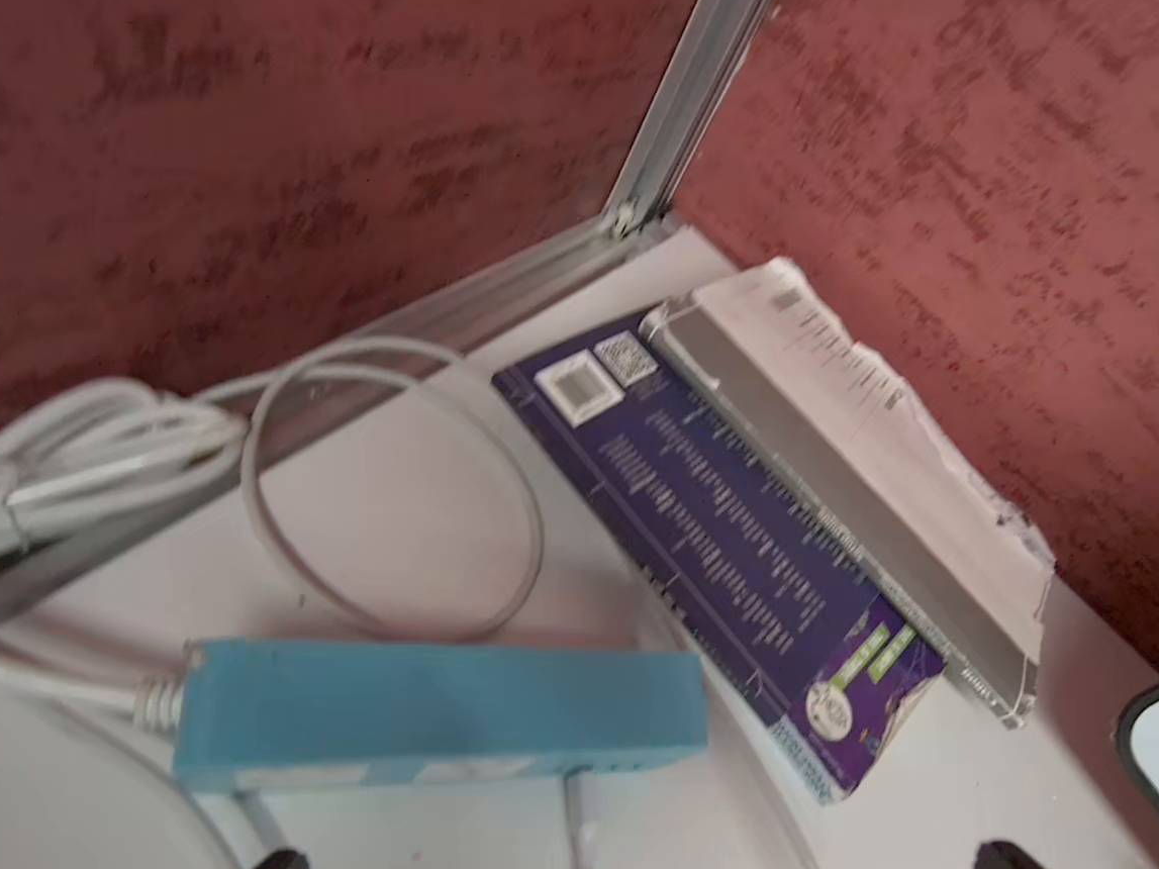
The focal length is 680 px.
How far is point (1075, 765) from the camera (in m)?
0.39
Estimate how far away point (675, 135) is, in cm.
48.6
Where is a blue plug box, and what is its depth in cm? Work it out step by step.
Pixel: (438, 721)
Edges: (137, 719), (708, 719)
Apparent size = 708 - 137 = 571 px
Real size ≈ 18.1 cm
Depth = focal length * real size / apparent size = 680 * 18.1 / 571 = 21.6 cm
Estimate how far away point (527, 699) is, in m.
0.23
